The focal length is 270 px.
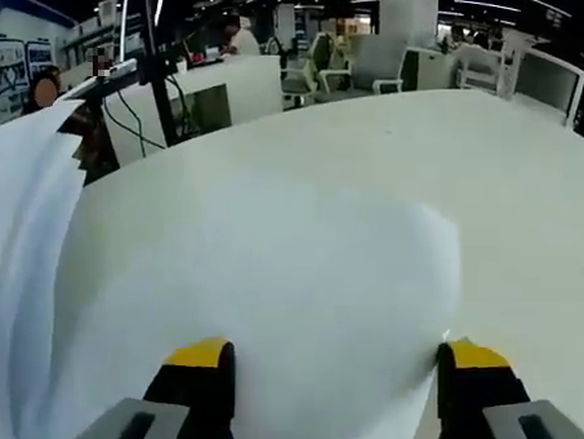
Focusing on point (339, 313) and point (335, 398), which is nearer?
point (335, 398)

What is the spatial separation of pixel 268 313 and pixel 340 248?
62 millimetres

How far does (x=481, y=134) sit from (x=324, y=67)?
206.5 cm

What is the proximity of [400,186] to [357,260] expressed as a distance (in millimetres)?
97

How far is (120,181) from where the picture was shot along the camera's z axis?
0.299m

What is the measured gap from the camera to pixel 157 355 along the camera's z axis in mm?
121

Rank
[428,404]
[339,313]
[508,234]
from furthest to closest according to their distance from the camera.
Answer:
1. [508,234]
2. [339,313]
3. [428,404]

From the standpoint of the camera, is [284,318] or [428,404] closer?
[428,404]

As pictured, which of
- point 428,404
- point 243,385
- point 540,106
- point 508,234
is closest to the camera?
point 428,404

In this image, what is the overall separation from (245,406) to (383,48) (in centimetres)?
224.2

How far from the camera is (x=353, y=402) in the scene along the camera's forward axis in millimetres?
95

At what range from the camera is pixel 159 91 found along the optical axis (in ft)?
1.791

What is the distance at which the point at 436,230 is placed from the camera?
6.79 inches

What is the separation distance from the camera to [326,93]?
6.500ft

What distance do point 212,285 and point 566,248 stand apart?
0.884ft

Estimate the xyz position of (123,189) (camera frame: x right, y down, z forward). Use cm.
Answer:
(-20.5, -3.6, 28.0)

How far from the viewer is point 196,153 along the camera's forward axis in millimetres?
328

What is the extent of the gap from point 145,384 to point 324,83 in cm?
219.0

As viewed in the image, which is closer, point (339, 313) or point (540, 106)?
point (339, 313)

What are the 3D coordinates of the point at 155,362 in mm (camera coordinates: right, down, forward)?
(-76, 74, 117)

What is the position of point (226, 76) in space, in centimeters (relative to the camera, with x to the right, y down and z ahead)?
(-44.6, -89.3, 152.3)

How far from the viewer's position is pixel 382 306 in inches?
5.20

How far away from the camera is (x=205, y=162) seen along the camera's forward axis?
0.985 ft
